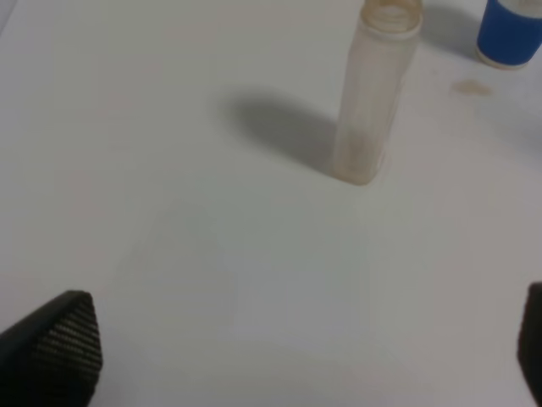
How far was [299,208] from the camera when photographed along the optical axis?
424mm

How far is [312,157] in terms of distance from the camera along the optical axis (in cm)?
46.1

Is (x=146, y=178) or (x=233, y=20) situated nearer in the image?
(x=146, y=178)

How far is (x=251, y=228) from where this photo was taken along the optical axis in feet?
1.34

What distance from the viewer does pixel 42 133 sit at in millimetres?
460

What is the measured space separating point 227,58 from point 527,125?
0.31 meters

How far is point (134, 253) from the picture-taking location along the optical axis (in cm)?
38.7

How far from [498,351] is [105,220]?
0.30 m

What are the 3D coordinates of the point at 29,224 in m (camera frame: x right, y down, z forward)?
(-0.189, 0.013, 0.398)

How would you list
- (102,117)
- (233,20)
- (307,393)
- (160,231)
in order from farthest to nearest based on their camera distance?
(233,20) → (102,117) → (160,231) → (307,393)

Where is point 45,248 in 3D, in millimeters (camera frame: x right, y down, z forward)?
(-171, 31, 385)

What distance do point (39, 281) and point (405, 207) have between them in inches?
11.35

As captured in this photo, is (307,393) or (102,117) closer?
(307,393)

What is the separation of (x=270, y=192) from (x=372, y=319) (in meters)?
0.14

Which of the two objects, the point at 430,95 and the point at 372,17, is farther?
the point at 430,95

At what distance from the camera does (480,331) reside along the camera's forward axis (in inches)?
14.32

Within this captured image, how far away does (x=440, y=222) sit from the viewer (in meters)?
0.42

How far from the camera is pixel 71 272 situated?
1.225ft

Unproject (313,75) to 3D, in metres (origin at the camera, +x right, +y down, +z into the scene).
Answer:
(0.040, -0.137, 0.535)

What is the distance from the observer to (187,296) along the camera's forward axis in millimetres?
367

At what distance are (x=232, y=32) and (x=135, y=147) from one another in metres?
0.20

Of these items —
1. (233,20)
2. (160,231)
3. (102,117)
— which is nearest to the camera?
(160,231)

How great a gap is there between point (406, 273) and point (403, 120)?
17.4 cm
